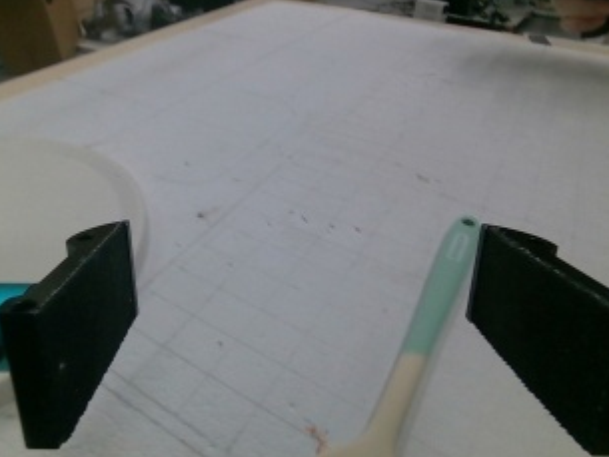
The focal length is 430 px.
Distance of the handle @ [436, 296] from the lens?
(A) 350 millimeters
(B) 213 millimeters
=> (B) 213 millimeters
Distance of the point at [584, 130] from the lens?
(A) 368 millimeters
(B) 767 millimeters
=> (A) 368 millimeters
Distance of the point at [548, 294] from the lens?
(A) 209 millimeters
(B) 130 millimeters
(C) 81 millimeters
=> (C) 81 millimeters
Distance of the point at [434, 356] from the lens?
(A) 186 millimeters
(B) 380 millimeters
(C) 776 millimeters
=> (A) 186 millimeters
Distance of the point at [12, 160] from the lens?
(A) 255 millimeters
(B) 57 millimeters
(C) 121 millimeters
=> (A) 255 millimeters
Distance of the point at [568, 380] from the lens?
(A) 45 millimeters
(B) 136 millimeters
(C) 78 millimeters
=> (C) 78 millimeters
